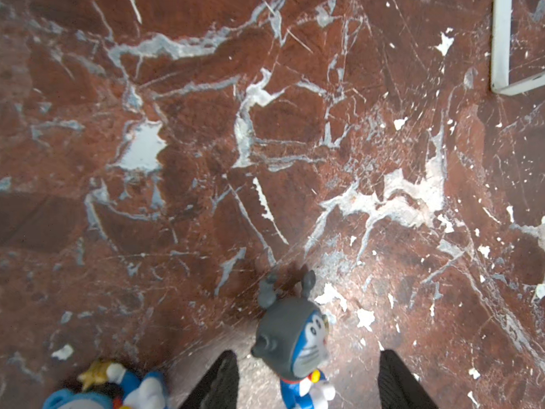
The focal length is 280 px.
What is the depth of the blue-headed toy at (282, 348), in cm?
10.5
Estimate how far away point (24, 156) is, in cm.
10.1
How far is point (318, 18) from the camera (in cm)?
13.0
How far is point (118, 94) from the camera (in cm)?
10.8
